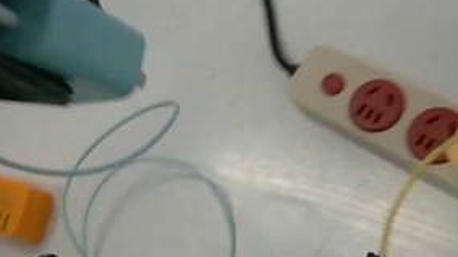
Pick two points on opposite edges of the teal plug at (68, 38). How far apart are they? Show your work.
True size ≈ 2.7 cm
Endpoints: (49, 70), (91, 2)
Apparent size = √((91 − 49)² + (70 − 2)²) = 80 px
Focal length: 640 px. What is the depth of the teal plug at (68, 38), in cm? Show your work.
Depth = focal length × true size / apparent size = 640 × 2.7 / 80 = 21.6 cm
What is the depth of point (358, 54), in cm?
46.0
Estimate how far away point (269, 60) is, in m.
0.49
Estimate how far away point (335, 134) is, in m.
0.45
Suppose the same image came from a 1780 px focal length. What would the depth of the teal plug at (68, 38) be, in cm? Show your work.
Depth = focal length × true size / apparent size = 1780 × 2.7 / 80 = 60.1 cm
